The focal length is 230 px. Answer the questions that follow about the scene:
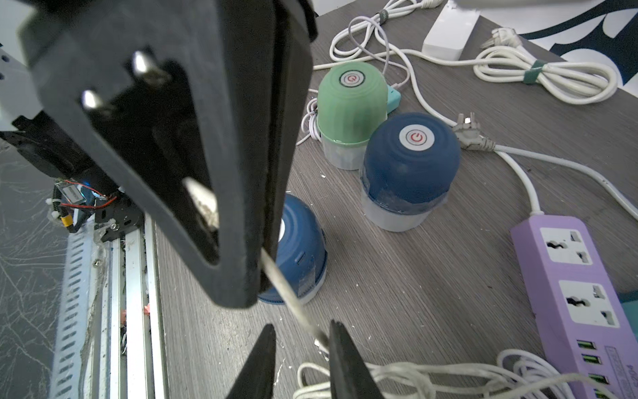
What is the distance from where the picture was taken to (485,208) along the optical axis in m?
0.292

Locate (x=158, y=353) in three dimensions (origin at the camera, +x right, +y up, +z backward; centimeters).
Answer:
(-18.6, -16.7, -25.3)

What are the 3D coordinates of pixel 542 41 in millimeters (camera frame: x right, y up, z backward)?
(408, 269, -445)

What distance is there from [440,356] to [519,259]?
0.132m

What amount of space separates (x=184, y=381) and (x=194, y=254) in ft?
0.849

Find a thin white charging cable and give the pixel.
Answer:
(416,381)

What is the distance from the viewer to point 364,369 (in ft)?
0.221

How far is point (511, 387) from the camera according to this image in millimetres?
205

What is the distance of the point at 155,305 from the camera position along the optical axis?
0.279 metres

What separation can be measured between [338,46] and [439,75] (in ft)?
0.703

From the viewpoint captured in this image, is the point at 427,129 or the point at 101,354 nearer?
the point at 427,129

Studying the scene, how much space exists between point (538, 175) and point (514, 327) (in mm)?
184

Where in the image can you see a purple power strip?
(575,278)

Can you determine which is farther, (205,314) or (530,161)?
(530,161)

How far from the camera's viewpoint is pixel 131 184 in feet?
0.218

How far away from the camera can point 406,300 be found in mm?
251

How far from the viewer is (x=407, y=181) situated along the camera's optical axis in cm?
20.0

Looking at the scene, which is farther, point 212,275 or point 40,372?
point 40,372

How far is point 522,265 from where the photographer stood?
0.829 ft
